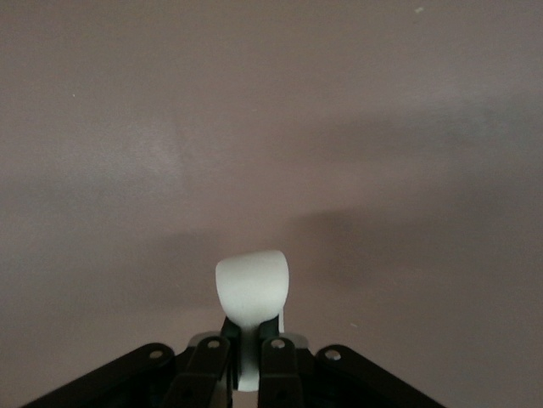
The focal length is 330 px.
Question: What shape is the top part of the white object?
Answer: It is a rounded, barrel-like shape with curved sides.

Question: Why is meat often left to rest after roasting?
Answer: Resting lets the juices settle back through the meat, so less runs out when it is cut.

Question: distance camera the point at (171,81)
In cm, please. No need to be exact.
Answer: 24 cm

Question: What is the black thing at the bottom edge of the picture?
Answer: Your gripper

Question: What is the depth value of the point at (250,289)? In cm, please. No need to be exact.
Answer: 14 cm

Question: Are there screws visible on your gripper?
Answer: Yes, there are.

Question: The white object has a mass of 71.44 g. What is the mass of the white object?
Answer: 71.44 g

